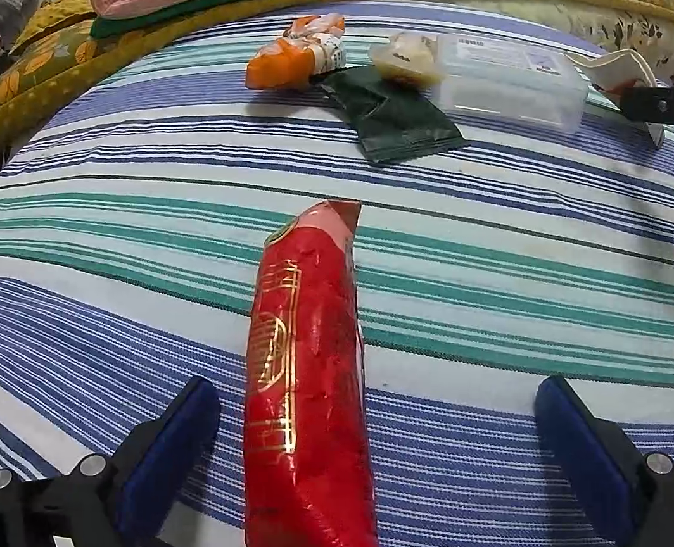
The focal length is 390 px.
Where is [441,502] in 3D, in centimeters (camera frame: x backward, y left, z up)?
(-9.1, -2.8, -6.4)

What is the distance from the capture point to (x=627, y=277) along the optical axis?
12.8 centimetres

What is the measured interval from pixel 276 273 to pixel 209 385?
0.039 m

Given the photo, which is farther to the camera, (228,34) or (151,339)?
(228,34)

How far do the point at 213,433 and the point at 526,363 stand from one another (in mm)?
101

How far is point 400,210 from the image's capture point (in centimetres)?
15.7

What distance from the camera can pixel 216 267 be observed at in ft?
0.481

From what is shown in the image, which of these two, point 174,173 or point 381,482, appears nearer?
point 381,482

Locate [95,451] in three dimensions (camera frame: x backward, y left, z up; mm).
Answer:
(-105, 85, -60)

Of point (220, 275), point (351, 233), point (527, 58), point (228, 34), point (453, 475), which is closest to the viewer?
point (453, 475)

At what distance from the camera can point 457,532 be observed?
8.5cm

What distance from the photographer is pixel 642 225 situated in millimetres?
144

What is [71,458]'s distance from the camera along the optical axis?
10.2 centimetres

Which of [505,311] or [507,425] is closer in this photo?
[507,425]

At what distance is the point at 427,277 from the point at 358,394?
0.058 metres

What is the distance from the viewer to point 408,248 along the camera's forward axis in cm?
14.5

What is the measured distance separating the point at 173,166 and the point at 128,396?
12.4 centimetres

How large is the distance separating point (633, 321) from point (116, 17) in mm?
464

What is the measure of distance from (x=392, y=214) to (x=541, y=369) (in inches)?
3.28

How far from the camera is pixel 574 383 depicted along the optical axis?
0.349 ft

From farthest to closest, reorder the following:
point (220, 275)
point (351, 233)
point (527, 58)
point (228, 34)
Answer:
1. point (228, 34)
2. point (527, 58)
3. point (220, 275)
4. point (351, 233)

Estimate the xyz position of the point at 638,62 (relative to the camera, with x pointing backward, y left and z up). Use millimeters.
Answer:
(-146, -167, 124)

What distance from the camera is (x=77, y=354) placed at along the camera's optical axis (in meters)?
0.127
